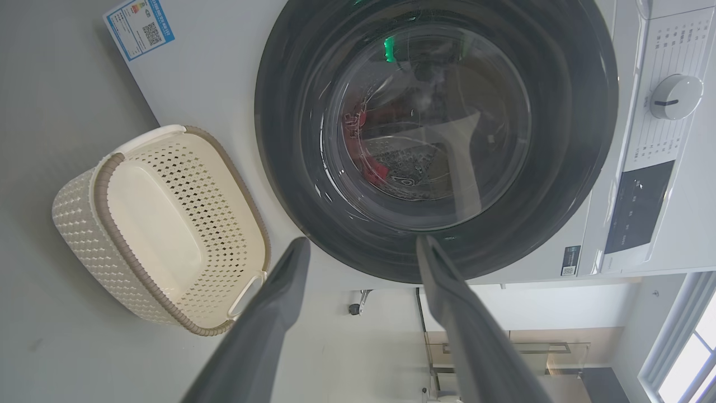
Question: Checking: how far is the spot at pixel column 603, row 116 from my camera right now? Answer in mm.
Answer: 300

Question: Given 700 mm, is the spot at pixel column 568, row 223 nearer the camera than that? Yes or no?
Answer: Yes.

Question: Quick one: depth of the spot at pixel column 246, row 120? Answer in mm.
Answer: 401

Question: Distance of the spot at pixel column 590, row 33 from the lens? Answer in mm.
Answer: 265

